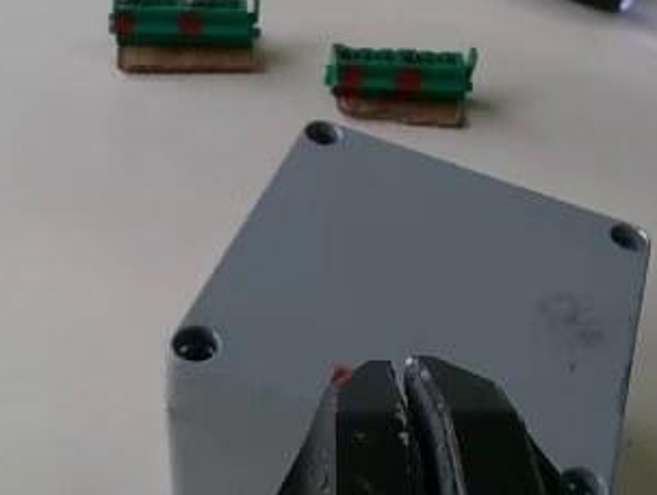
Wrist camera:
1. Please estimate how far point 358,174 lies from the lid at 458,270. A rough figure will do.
3 cm
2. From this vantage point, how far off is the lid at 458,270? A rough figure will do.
16 cm
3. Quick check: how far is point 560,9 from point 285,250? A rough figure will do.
22 cm
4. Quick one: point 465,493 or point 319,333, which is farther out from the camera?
point 319,333
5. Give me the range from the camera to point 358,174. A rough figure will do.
18 cm
